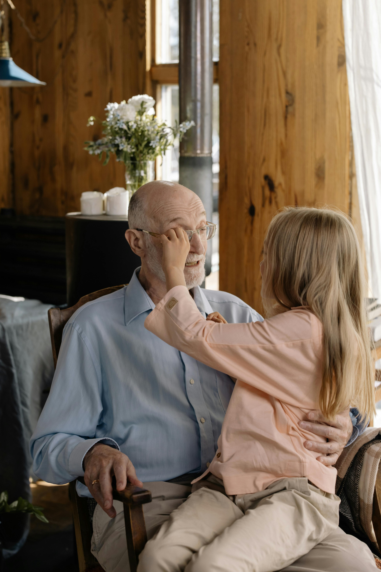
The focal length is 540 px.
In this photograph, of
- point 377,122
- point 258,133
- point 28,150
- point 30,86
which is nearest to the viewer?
point 377,122

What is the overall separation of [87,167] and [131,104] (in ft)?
4.74

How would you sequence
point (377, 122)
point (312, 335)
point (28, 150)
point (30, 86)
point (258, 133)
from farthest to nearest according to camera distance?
1. point (28, 150)
2. point (30, 86)
3. point (258, 133)
4. point (377, 122)
5. point (312, 335)

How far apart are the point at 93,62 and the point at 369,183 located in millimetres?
2364

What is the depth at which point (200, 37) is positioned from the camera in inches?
110

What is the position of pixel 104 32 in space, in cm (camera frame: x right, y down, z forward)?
(-60, -177, 379)

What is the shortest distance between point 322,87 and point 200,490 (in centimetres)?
205

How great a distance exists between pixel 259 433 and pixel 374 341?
0.99 meters

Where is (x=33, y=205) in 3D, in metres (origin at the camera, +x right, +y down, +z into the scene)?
(-1.26, -0.65, 4.36)

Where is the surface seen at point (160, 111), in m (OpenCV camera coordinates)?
(-0.21, -1.21, 3.74)

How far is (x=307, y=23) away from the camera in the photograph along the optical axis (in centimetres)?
261

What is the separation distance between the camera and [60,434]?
140 cm

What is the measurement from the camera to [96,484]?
4.04 feet

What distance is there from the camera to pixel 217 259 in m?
4.03

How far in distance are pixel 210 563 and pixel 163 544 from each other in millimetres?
117

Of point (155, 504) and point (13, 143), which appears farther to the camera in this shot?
point (13, 143)

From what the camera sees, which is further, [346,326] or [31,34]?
[31,34]

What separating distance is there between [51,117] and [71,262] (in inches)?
81.0

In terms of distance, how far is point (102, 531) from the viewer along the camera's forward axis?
138 centimetres

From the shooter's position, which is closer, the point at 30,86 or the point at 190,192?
the point at 190,192

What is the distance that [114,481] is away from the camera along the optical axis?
1.22 m

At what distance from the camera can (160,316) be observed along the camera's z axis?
1.30 metres

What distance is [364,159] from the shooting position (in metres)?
2.44
